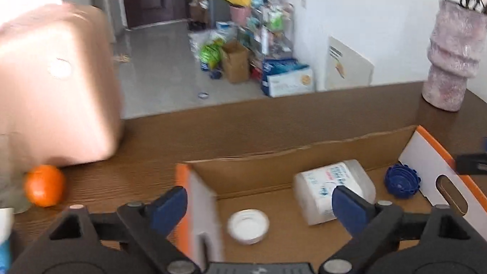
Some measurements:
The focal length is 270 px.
To push the white lid seen at 247,226 toward the orange seen at 44,185, which side of the white lid seen at 247,226 does my hand go on, left or right, from the camera's view? right
If the white lid seen at 247,226 and the blue ribbed lid seen at 401,179 swapped places, would the white lid seen at 247,226 end up farther right in the picture? yes
